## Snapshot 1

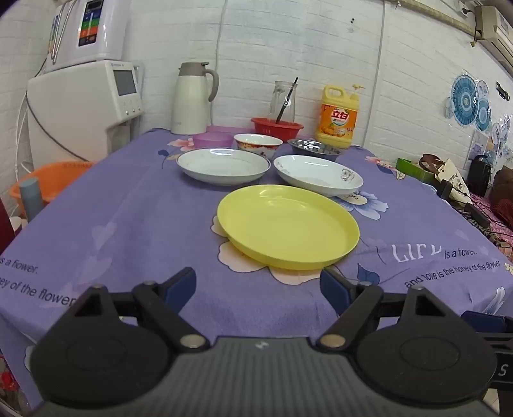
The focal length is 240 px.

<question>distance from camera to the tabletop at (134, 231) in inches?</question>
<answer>~10.2 inches</answer>
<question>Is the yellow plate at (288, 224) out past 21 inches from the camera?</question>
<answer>No</answer>
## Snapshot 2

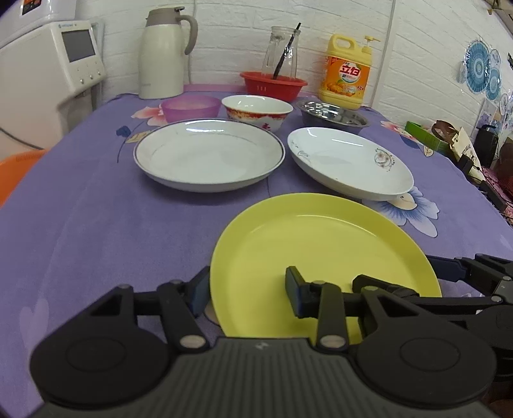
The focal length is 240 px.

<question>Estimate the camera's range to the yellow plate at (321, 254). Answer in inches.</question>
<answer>~7.6 inches</answer>
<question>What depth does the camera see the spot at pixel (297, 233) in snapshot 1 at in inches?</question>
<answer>~11.9 inches</answer>
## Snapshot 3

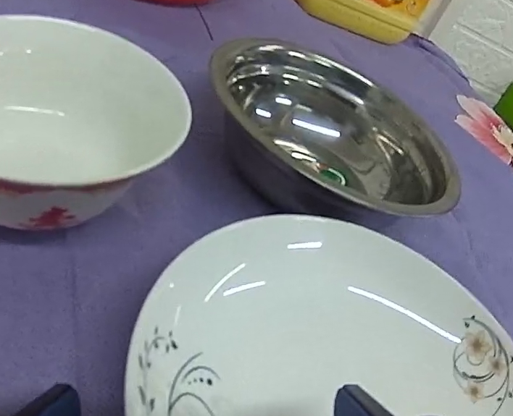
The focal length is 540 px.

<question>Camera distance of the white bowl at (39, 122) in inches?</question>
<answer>~8.9 inches</answer>
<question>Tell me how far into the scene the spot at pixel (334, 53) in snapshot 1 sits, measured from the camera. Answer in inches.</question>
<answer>~31.0 inches</answer>
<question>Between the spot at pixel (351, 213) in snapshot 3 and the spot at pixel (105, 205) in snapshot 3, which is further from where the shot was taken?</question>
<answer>The spot at pixel (351, 213) in snapshot 3</answer>
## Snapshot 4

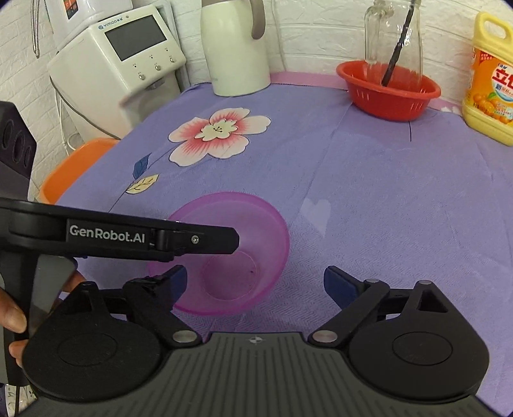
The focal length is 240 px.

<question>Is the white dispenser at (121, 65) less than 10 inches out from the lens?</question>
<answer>No</answer>
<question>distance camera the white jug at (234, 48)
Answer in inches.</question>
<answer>~15.1 inches</answer>
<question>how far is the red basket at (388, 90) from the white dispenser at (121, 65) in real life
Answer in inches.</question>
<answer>~21.2 inches</answer>
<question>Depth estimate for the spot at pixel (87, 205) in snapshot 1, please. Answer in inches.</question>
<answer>~11.4 inches</answer>
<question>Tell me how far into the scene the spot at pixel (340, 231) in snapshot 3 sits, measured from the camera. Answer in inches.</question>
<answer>~8.7 inches</answer>
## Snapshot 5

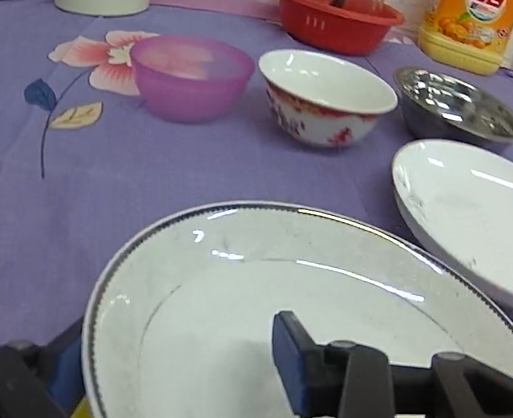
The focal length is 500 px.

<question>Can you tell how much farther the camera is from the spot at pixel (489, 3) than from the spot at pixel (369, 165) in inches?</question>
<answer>~10.1 inches</answer>
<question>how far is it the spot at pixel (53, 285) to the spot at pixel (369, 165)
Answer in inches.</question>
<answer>~10.2 inches</answer>
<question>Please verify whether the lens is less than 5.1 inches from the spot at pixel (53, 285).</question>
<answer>No</answer>
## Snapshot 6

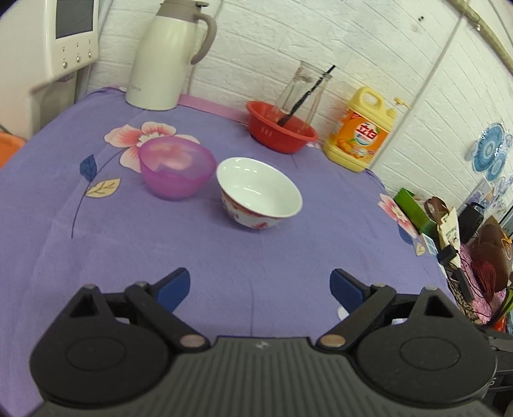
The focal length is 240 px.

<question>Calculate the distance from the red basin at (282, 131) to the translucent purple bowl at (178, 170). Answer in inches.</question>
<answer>~9.3 inches</answer>
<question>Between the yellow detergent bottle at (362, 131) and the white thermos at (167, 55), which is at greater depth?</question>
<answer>The yellow detergent bottle</answer>
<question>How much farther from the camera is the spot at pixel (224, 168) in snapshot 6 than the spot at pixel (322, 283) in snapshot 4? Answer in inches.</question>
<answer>4.7 inches</answer>
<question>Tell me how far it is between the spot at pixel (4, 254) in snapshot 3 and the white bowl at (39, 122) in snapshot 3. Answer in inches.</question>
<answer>~2.7 inches</answer>
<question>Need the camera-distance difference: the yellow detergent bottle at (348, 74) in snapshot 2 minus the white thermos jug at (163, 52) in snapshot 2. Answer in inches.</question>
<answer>~5.7 inches</answer>
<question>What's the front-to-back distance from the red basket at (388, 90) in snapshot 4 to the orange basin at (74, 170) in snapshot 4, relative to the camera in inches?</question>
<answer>~13.8 inches</answer>
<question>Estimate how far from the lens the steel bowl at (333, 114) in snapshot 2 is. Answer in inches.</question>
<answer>~17.4 inches</answer>
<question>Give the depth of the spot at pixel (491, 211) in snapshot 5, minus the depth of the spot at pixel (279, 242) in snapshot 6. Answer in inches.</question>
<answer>2.2 inches</answer>
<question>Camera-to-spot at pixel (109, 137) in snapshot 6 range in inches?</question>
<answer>~12.4 inches</answer>
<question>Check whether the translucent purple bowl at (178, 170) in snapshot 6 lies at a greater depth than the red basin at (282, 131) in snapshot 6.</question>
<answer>No</answer>
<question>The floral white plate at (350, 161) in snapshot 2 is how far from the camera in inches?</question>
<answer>~13.5 inches</answer>
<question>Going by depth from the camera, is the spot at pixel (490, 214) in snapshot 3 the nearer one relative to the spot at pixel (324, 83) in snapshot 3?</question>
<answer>No</answer>
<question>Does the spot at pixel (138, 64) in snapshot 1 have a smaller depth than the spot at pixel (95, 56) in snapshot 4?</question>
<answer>No</answer>
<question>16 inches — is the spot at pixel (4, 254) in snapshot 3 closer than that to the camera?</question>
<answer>Yes</answer>
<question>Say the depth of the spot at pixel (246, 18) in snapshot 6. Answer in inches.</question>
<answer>~17.5 inches</answer>
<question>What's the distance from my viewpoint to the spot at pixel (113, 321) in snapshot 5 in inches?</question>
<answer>~5.4 inches</answer>
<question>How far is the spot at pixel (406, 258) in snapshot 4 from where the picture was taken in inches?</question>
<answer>~6.9 inches</answer>
